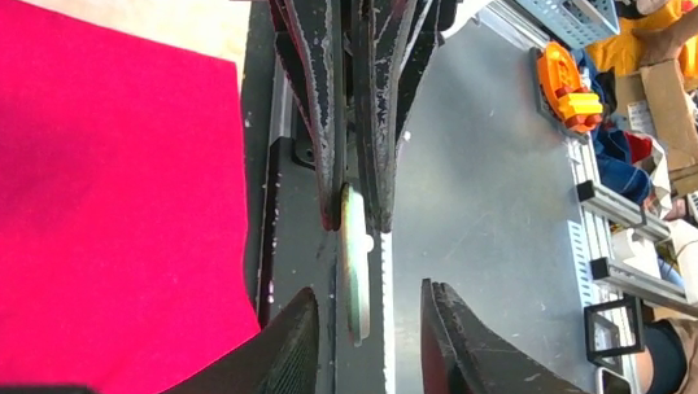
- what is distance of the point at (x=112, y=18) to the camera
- 446 mm
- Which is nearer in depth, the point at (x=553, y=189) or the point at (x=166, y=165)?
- the point at (x=166, y=165)
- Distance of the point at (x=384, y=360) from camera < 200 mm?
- nope
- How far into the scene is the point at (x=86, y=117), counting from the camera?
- 400 mm
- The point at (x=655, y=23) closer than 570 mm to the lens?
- nope
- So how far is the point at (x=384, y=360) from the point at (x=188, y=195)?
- 217 mm
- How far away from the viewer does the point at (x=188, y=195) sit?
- 427 mm
